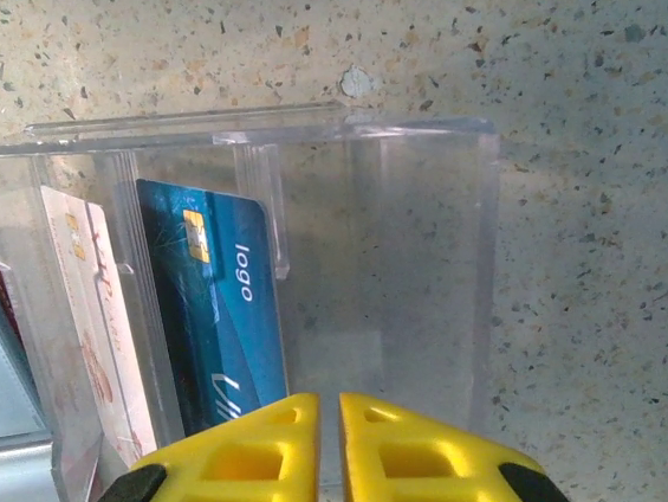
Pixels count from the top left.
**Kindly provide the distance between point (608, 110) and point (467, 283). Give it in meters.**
0.060

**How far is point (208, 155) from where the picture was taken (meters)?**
0.130

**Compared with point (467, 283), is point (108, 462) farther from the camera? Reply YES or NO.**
YES.

